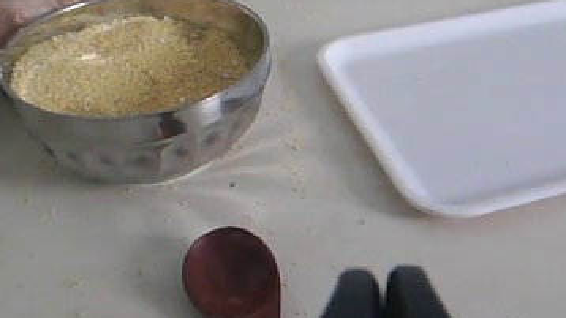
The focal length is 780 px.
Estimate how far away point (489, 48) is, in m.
0.550
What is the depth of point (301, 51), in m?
0.547
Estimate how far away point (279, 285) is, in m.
0.360
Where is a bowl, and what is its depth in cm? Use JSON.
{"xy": [158, 147], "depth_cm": 37.4}
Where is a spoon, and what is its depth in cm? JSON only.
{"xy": [228, 268], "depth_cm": 36.1}
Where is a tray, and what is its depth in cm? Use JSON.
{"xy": [495, 109], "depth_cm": 48.5}
